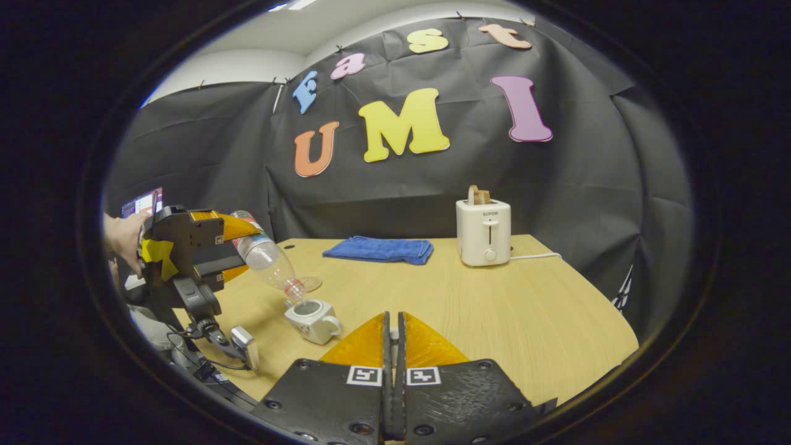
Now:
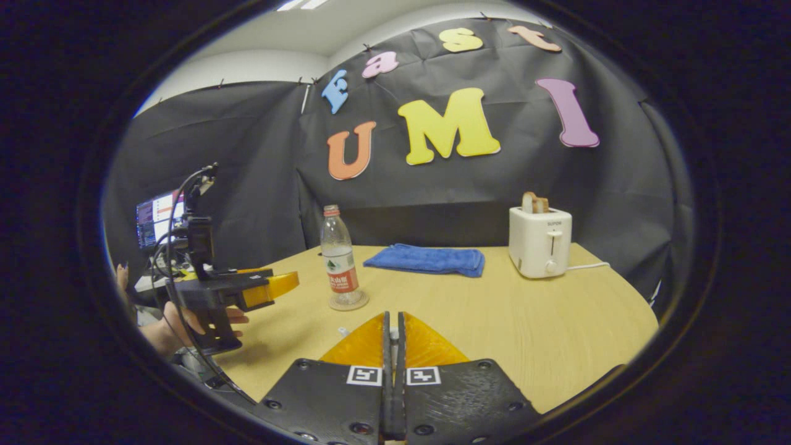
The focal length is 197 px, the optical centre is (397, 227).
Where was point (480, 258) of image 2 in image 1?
[427, 248]
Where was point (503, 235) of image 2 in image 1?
[453, 227]
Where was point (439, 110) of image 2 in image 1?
[395, 110]
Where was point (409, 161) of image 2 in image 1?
[366, 158]
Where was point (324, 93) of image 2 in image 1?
[294, 93]
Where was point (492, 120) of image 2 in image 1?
[444, 119]
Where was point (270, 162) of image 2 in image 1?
[242, 161]
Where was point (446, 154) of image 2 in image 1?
[399, 152]
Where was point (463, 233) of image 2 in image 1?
[415, 225]
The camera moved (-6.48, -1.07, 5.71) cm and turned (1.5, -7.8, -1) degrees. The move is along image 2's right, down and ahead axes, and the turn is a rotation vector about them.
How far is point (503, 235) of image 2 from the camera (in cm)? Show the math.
Same point in image 1: (453, 227)
Lens distortion: too large to triangulate
Estimated depth ≈ 59.9 cm
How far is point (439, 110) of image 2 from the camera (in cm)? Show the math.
Same point in image 1: (395, 110)
Lens distortion: too large to triangulate
Estimated depth ≈ 61.3 cm
